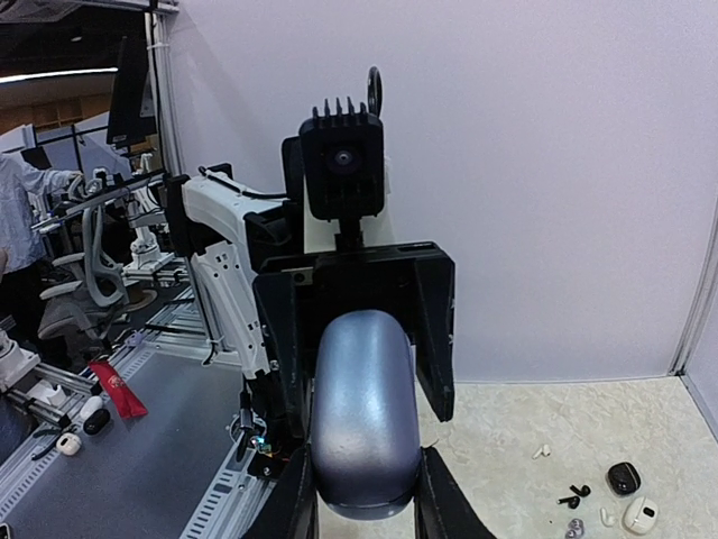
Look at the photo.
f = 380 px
1. How far would I have to move to get from the spot at (651, 521) to the spot at (420, 136) in a straight line (m)? Number only.
0.650
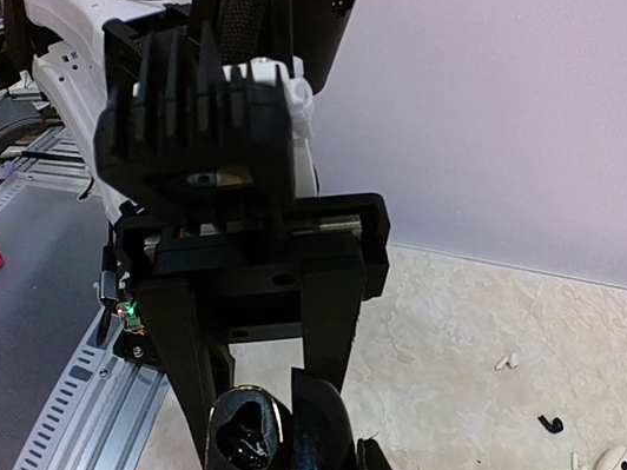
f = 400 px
2. How far would I have to move to get from the spot at (457, 140) to the spot at (545, 377) in a straight line (m)? Number only.
0.315
